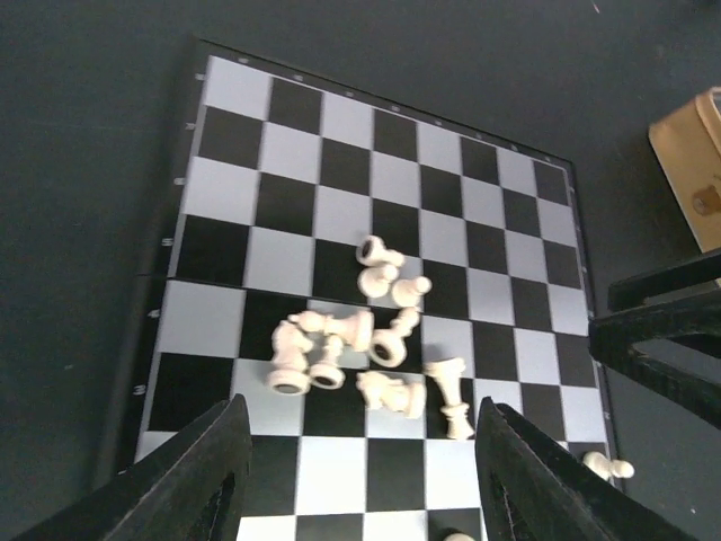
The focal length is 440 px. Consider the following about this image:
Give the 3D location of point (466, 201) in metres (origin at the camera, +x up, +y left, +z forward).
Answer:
(0.045, -0.066, 0.278)

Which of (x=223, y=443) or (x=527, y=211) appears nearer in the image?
(x=223, y=443)

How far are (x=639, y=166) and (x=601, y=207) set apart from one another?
8.6 cm

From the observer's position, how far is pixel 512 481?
0.07 meters

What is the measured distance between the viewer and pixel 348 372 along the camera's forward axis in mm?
212

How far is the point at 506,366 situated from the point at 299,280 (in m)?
0.13

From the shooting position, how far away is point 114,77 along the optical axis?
0.23 meters

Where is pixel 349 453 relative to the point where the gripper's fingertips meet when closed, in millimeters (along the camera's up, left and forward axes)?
(-49, 6, 105)

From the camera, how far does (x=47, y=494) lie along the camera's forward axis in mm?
166

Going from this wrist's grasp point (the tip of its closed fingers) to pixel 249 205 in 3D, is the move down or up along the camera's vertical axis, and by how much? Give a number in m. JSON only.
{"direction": "up", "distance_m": 0.067}

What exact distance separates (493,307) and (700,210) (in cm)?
27.6

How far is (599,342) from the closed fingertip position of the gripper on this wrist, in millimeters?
112

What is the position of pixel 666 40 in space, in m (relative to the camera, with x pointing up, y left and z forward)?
(0.273, -0.356, 0.511)

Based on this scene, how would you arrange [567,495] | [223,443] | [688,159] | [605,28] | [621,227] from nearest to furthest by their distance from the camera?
[567,495] < [223,443] < [621,227] < [688,159] < [605,28]

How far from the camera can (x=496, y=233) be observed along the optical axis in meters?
0.28

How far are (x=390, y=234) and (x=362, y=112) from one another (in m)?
0.08

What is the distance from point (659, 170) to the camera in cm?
41.4

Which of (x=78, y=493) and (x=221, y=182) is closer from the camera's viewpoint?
(x=78, y=493)

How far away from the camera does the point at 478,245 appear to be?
0.886 feet

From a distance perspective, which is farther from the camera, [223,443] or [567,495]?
[223,443]

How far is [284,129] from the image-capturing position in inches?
9.50

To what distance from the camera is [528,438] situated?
0.237 ft

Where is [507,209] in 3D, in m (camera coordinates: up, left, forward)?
(0.042, -0.096, 0.291)

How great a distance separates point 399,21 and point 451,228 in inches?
6.94

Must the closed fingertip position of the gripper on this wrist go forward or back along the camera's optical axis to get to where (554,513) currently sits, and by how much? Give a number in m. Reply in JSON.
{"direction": "back", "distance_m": 0.038}

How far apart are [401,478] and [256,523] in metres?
0.07

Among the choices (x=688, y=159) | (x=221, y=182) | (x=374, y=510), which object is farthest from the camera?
(x=688, y=159)
